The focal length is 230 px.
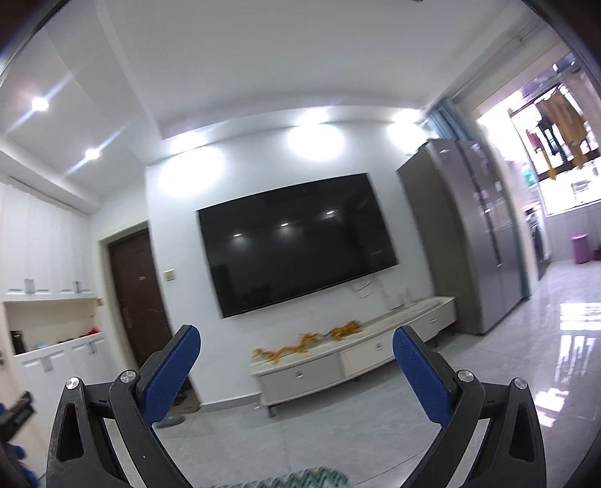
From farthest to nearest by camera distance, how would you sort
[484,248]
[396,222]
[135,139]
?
1. [396,222]
2. [484,248]
3. [135,139]

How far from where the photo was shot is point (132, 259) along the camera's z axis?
224.3cm

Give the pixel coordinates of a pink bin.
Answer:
(580, 248)

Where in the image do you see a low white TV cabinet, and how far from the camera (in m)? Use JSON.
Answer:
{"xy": [357, 360], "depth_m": 1.571}

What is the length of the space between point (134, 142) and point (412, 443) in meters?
2.798

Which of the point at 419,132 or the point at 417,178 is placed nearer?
the point at 417,178

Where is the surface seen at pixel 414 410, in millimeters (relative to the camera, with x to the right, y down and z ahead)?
(702, 888, 1036)

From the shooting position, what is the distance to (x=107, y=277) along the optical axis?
6.732ft

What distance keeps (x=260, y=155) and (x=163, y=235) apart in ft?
3.650

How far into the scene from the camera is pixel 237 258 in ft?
5.675

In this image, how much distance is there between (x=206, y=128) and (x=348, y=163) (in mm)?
1348

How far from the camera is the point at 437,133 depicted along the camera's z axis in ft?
6.870

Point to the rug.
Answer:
(297, 479)

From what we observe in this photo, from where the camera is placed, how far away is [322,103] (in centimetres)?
177.9

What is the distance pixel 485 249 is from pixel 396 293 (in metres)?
0.931

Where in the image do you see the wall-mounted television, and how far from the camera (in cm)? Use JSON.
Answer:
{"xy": [297, 244], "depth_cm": 181.0}

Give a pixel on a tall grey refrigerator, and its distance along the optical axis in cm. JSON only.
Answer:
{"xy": [470, 240], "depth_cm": 146.9}

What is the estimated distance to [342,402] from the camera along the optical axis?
1.419m

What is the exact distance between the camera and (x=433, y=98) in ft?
5.899

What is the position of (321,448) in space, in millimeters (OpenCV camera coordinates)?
(139, 1047, 985)

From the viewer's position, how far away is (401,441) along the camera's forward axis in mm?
830

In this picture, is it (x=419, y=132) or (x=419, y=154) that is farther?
(x=419, y=132)
